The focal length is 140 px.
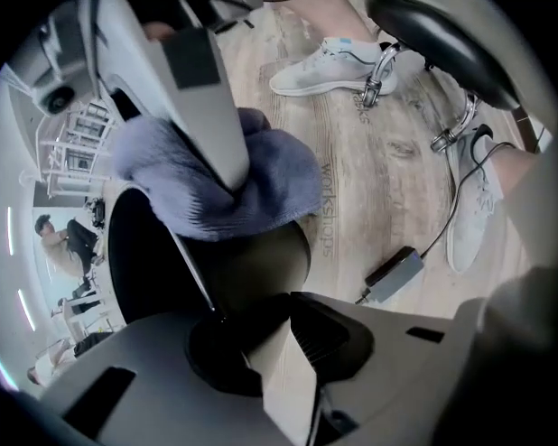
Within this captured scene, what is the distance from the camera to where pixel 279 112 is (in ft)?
0.950

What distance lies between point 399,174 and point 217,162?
0.330m

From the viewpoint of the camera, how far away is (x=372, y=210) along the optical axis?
0.240 meters

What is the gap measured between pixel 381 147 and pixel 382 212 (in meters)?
0.139

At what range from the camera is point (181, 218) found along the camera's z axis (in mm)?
37

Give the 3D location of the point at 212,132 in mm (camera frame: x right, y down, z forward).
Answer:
(-24, -34, 42)

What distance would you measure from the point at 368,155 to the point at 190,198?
0.321 m

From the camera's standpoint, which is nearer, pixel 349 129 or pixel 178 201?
pixel 178 201

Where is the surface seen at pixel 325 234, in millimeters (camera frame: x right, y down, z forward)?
(94, 23, 268)

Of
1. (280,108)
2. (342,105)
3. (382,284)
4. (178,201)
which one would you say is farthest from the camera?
(280,108)

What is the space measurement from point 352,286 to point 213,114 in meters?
0.326

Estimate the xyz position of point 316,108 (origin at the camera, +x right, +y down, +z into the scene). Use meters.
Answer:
(0.090, -0.272, 0.263)

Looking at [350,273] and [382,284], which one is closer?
[382,284]

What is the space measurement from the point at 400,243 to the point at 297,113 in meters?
0.370

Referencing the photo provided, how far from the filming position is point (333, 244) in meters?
0.263

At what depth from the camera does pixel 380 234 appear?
0.235 metres

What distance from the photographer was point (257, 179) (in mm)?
78

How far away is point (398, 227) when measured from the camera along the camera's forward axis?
223 mm

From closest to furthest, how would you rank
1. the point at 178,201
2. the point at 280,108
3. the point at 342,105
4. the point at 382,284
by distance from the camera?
1. the point at 178,201
2. the point at 382,284
3. the point at 342,105
4. the point at 280,108

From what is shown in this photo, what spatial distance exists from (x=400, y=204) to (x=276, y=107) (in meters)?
0.367

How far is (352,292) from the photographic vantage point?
0.250 metres

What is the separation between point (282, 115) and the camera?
0.288 m

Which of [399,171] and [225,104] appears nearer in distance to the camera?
[225,104]
